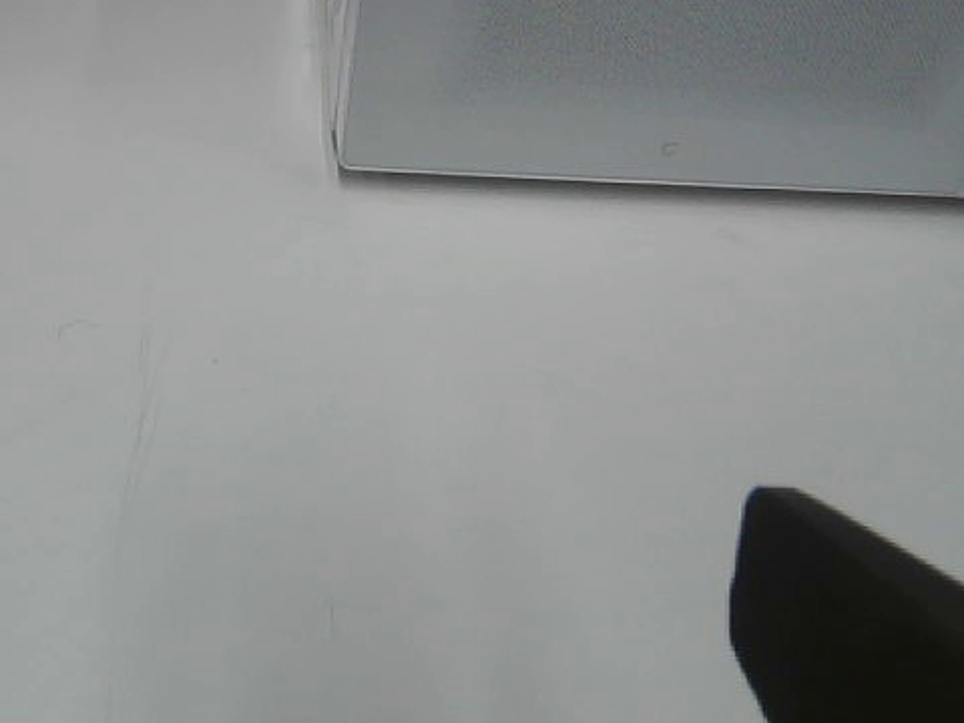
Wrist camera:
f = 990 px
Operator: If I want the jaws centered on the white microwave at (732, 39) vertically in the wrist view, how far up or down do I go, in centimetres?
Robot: Up: 3.2 cm
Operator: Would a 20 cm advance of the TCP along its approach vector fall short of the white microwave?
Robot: Yes
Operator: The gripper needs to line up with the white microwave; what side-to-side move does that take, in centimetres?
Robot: Right: 19.0 cm
